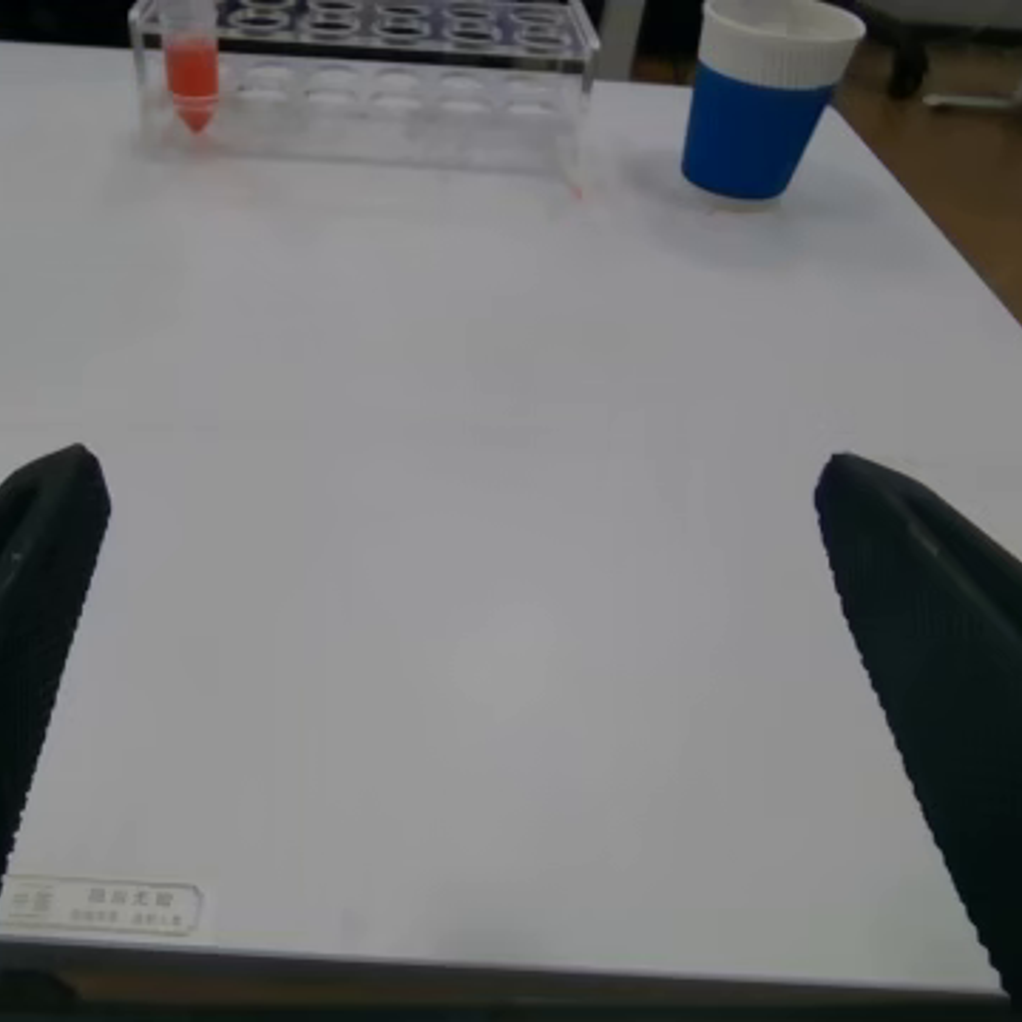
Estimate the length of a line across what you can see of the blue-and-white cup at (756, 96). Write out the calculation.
True size ≈ 6.5 cm
Edges: (693, 87), (825, 107)
Size in pixels = √((825 - 693)² + (107 - 87)²) = 134 px
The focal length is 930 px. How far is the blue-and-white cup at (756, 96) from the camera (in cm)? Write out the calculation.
Distance = focal length × true size / size in pixels = 930 × 6.5 / 134 = 45.1 cm
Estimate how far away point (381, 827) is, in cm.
23.5
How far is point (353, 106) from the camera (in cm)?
51.7
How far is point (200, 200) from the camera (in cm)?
47.5
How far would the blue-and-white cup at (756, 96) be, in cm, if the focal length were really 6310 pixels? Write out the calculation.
Distance = focal length × true size / size in pixels = 6310 × 6.5 / 134 = 306.1 cm
